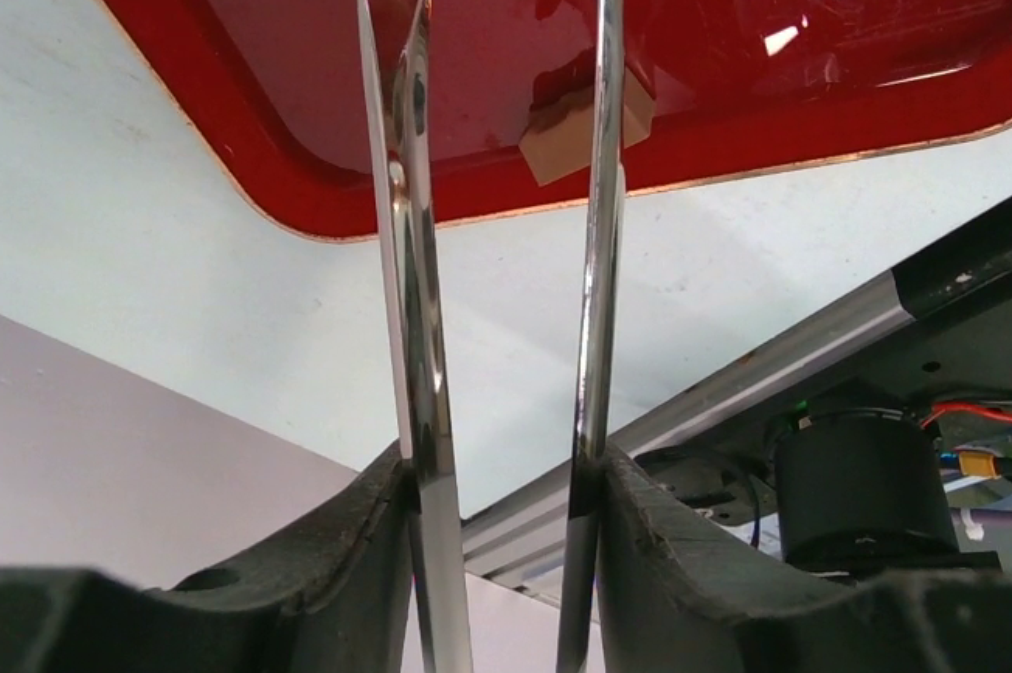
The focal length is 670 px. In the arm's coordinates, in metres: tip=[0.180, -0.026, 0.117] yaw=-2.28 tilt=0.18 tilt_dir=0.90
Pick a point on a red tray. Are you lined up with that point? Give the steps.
Red tray: at (264, 143)
Spot straight below the gripper: (559, 203)
Offset right in the picture ≈ -0.103 m
Offset up in the picture ≈ 0.000 m
Picture right, in the arm's axes = (cos(yaw), sin(yaw)) = (cos(-2.28), sin(-2.28)) = (-0.651, -0.759)
Picture up, in the arm's axes = (-sin(yaw), cos(yaw)) = (0.759, -0.651)
Move = offset right * picture right + offset up * picture up = -0.103 * (-0.651, -0.759) + 0.000 * (0.759, -0.651) = (0.067, 0.078) m
New position = tip + move = (0.180, -0.026) + (0.067, 0.078) = (0.247, 0.052) m
Distance to move = sqrt(0.067^2 + 0.078^2) = 0.103 m
Lined up (within 0.02 m)? 0.103 >= 0.02, so no
